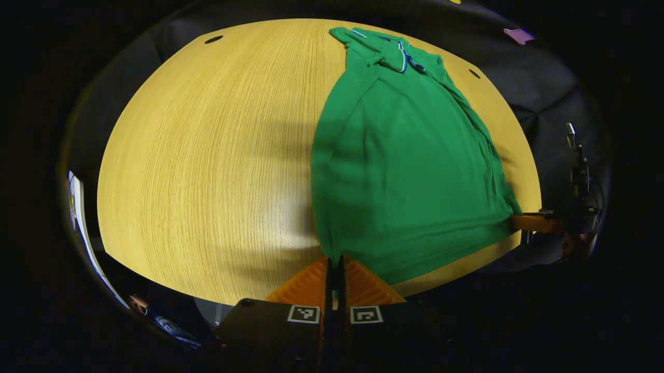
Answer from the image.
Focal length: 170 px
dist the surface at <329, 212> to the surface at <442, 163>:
15.5 cm
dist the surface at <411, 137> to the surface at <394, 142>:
2.9 cm
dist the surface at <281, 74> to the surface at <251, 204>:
19.2 cm
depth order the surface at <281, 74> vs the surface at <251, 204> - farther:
the surface at <281, 74>
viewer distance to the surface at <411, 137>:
17.4 cm
